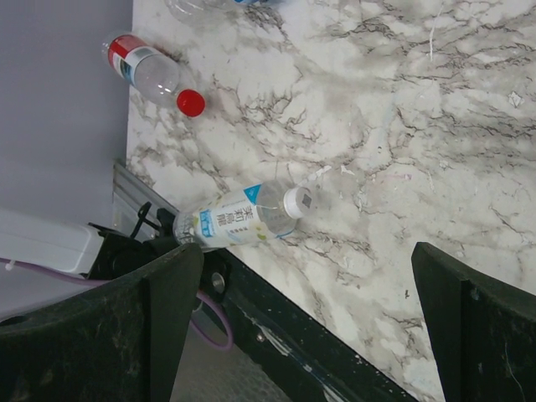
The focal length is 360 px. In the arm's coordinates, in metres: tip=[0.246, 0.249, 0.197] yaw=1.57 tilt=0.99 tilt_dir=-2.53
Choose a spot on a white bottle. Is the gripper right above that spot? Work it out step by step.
White bottle: at (155, 74)
Spot straight below the gripper: (465, 204)
Error right in the picture ≈ -0.385 m
Error up in the picture ≈ 0.149 m
Picture right, in the arm's axes = (cos(yaw), sin(yaw)) = (cos(1.57), sin(1.57)) = (0.001, 1.000)
Picture up, in the arm's axes = (-sin(yaw), cos(yaw)) = (-1.000, 0.001)
Move = error right × picture right + error up × picture up = -0.385 × (0.001, 1.000) + 0.149 × (-1.000, 0.001) = (-0.149, -0.385) m
Target = tip + move = (0.246, 0.249) + (-0.149, -0.385) = (0.097, -0.136) m
Distance to move = √((-0.149)² + (-0.385)²) = 0.413 m
Lined up (within 0.02 m)? 0.413 ≥ 0.02, so no
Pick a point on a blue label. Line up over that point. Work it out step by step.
Blue label: at (207, 219)
Spot straight below the gripper: (465, 204)
Error right in the picture ≈ -0.266 m
Error up in the picture ≈ -0.031 m
Picture right, in the arm's axes = (cos(yaw), sin(yaw)) = (cos(1.57), sin(1.57)) = (0.001, 1.000)
Picture up, in the arm's axes = (-sin(yaw), cos(yaw)) = (-1.000, 0.001)
Move = error right × picture right + error up × picture up = -0.266 × (0.001, 1.000) + (-0.031) × (-1.000, 0.001) = (0.031, -0.266) m
Target = tip + move = (0.246, 0.249) + (0.031, -0.266) = (0.277, -0.017) m
Distance to move = √(0.031² + (-0.266)²) = 0.268 m
Lined up before moving (within 0.02 m)? 0.268 ≥ 0.02, so no
